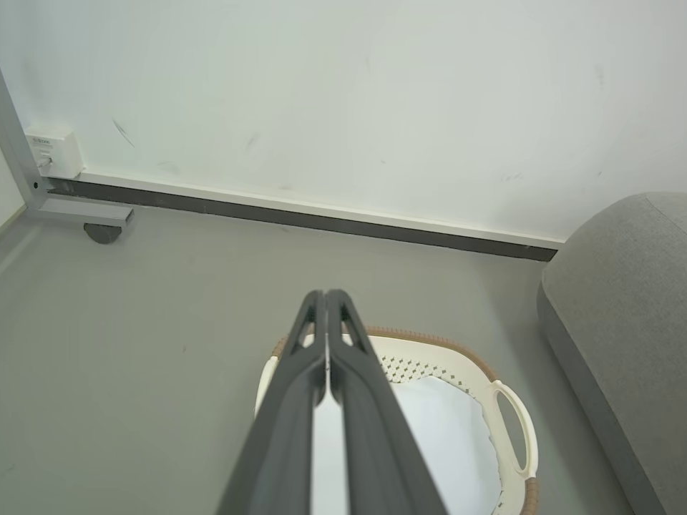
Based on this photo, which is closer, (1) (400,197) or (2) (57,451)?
(2) (57,451)

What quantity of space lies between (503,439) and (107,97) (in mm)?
873

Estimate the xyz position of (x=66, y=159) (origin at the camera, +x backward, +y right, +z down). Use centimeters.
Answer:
(-68.1, -57.4, -20.7)

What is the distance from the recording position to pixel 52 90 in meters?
0.634

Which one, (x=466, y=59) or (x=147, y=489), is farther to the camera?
(x=466, y=59)

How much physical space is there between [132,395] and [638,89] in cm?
103.6

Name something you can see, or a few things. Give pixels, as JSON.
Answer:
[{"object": "basket", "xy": [507, 410]}]

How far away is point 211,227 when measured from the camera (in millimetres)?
795

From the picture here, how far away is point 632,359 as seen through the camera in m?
0.489

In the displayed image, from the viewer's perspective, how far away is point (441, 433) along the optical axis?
18.33 inches

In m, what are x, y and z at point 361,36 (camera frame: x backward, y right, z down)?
(-0.615, 0.030, -0.383)

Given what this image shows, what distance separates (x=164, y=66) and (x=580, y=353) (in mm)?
880

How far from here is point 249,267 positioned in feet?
2.368

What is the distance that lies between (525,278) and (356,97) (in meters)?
0.593

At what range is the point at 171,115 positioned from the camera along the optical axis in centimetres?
68.0

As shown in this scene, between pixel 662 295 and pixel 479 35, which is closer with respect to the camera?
pixel 662 295

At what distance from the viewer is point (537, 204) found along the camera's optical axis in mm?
850

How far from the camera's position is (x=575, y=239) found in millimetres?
641
